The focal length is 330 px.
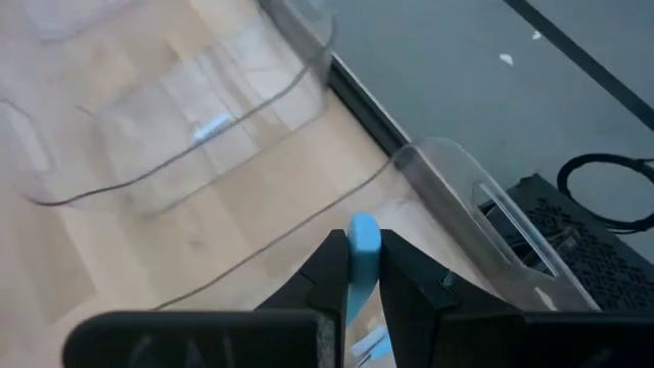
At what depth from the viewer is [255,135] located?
34.4 centimetres

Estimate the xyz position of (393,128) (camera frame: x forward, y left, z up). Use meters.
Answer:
(0.324, -0.064, 0.056)

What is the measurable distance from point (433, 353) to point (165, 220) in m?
0.317

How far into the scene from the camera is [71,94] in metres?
0.368

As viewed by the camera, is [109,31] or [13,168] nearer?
[13,168]

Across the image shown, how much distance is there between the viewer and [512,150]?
46.85 inches

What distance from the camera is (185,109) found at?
356 mm

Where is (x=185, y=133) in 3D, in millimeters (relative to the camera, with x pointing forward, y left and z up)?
(348, 150, 54)

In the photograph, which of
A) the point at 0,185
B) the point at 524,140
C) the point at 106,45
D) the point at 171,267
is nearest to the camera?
the point at 171,267

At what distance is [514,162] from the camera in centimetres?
117.4

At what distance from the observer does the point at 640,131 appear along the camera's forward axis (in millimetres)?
1191

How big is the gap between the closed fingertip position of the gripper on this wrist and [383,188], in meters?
0.218

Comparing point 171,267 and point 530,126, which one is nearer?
point 171,267

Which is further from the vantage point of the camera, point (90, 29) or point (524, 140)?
point (524, 140)

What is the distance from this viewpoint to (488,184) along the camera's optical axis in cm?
21.5

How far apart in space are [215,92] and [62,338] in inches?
10.76

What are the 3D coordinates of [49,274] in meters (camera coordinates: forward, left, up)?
(0.312, 0.265, -0.085)

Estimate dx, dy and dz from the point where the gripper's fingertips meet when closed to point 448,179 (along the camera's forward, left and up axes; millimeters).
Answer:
(194, -99, 24)

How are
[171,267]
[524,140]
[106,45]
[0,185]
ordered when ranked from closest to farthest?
[171,267], [0,185], [106,45], [524,140]

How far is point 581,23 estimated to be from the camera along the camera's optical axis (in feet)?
4.373

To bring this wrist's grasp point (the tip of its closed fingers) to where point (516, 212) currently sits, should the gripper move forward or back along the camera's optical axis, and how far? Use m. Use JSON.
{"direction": "forward", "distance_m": 0.099}

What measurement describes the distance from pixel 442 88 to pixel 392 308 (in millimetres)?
1334

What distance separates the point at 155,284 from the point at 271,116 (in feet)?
0.649

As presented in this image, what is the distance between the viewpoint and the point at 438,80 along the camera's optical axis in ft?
4.239

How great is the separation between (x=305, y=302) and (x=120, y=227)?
33.0 centimetres

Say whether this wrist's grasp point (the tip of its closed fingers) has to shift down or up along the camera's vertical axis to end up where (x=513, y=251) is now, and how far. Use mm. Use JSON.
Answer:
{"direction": "down", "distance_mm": 29}

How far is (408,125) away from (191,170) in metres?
0.225
